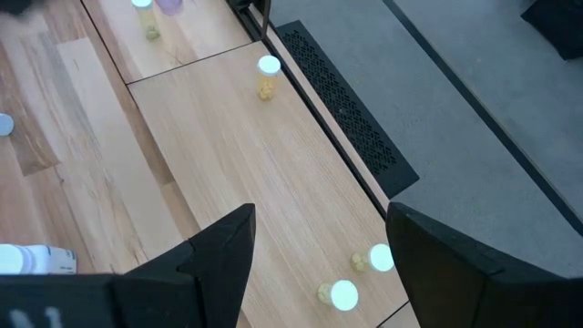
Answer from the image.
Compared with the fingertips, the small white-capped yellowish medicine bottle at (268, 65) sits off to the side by 0.044 meters to the left.
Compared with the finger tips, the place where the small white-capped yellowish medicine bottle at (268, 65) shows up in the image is higher.
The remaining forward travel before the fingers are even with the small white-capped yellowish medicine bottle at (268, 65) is 0.279 meters.
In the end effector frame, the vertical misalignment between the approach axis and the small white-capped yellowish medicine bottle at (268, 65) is 0.044 meters up.
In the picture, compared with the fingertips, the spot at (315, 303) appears lower.
